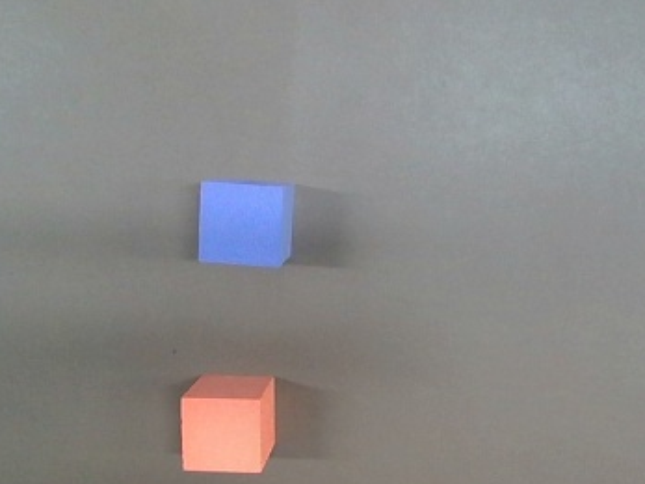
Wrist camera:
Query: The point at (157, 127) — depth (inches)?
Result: around 23.5 inches
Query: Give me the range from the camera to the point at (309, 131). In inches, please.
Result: around 22.9 inches
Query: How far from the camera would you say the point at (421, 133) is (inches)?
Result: around 22.5 inches
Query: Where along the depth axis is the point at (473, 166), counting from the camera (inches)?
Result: around 22.4 inches
